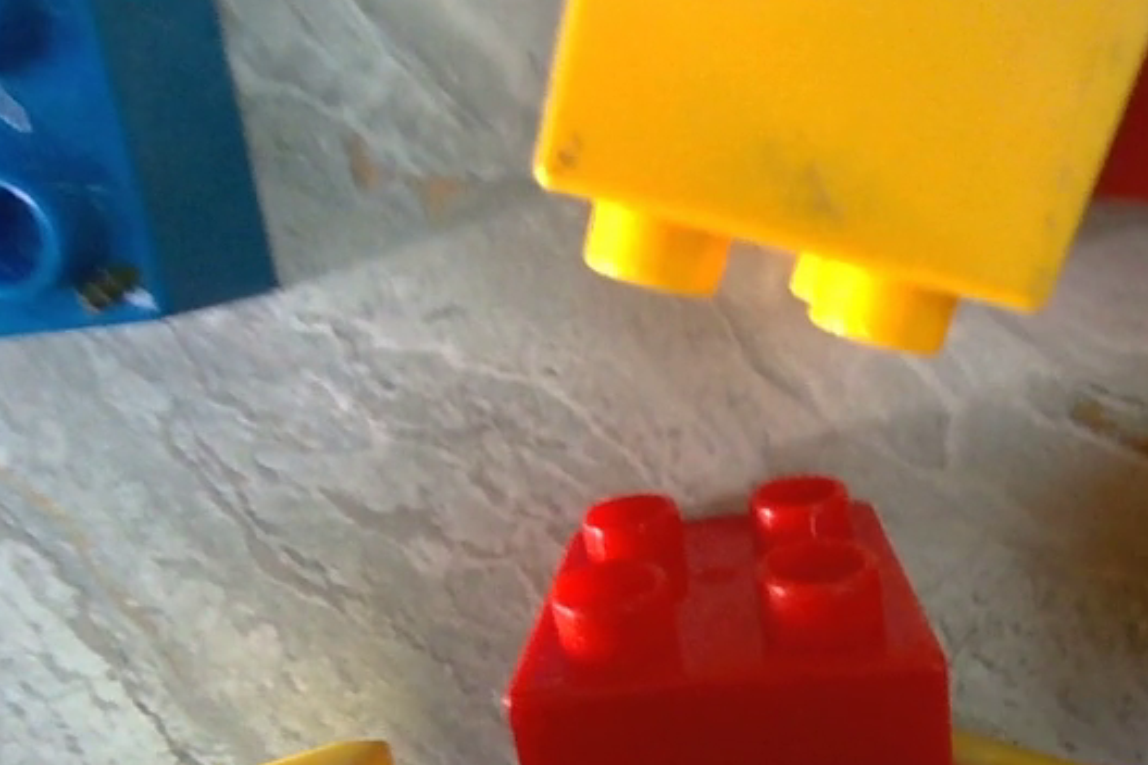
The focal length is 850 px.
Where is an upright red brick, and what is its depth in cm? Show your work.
Location: (738, 716)
Endpoints: (513, 740), (950, 723)
Size in the image = √((950 − 513)² + (740 − 723)²) = 437 px
Physical size ≈ 3.2 cm
Distance from the camera = focal length × physical size ÷ size in the image = 850 × 3.2 ÷ 437 = 6.2 cm
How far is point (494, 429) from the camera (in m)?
0.09
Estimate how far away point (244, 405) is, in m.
0.09
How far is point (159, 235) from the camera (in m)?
0.07
